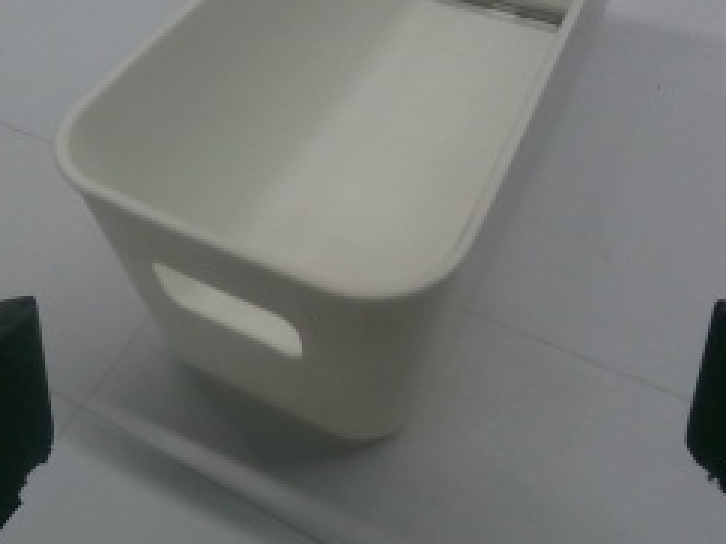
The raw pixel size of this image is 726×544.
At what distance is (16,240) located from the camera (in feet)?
0.816

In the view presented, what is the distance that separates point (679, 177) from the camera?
271 mm

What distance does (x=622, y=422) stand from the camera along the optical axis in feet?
0.688

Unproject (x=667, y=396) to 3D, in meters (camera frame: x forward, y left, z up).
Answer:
(0.216, -0.097, -0.040)

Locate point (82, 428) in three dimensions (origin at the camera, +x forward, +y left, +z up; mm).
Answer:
(203, 92, -51)

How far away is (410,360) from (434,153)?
0.140 m

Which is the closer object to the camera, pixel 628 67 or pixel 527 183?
pixel 527 183

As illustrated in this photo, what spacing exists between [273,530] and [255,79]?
146mm

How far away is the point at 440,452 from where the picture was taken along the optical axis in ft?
0.662

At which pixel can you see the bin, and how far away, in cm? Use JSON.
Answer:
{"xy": [348, 183], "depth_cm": 26.3}

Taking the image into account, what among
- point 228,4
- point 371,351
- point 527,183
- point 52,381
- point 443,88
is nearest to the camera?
point 371,351

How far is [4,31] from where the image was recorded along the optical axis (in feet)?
1.092

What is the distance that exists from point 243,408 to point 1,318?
137 mm

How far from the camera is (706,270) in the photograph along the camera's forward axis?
0.803 ft

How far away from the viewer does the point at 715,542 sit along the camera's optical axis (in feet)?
0.626

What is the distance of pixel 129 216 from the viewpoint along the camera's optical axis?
0.136 metres

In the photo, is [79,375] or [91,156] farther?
[79,375]

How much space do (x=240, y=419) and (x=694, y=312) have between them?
16.0 centimetres
